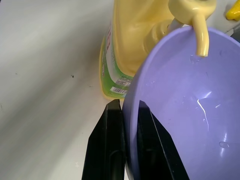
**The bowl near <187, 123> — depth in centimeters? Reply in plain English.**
Measured from the camera, the bowl near <187, 123> is 13.7 cm away.

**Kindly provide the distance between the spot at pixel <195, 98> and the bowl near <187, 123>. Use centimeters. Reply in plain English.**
Straight-line distance, the spot at pixel <195, 98> to the bowl near <187, 123>: 2.6 cm.

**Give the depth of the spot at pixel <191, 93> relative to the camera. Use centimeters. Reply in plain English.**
The depth of the spot at pixel <191, 93> is 13.9 cm.

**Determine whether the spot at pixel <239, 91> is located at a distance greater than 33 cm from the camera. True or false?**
false

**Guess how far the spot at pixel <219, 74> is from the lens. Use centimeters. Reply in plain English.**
From the look of it, the spot at pixel <219, 74> is 13.5 cm from the camera.

